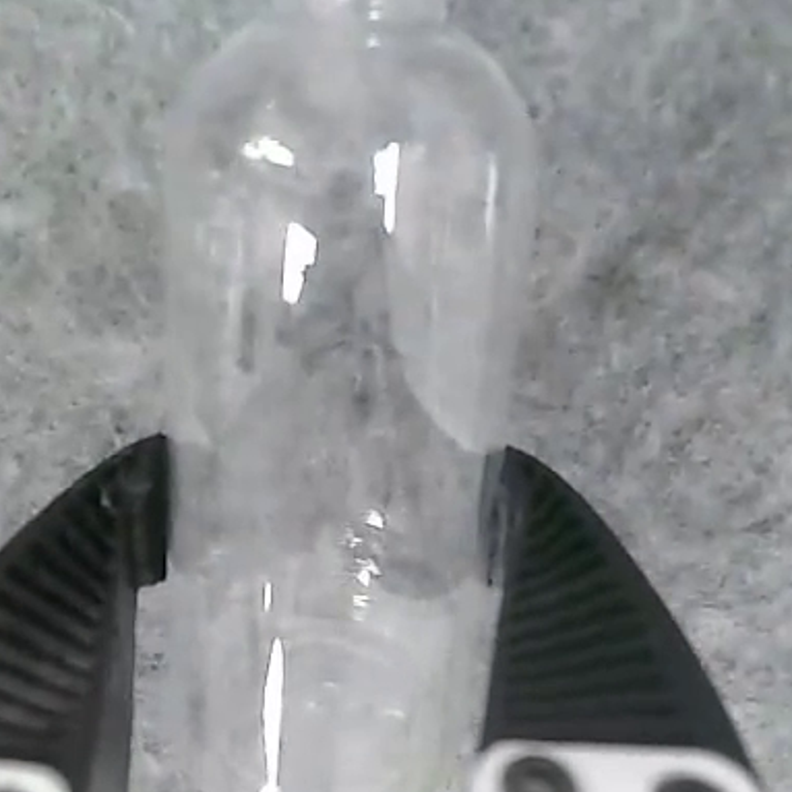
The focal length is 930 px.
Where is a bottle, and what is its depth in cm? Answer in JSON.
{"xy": [348, 178], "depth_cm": 11.1}
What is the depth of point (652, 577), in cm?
14.6
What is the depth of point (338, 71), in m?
0.11
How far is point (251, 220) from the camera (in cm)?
11.4
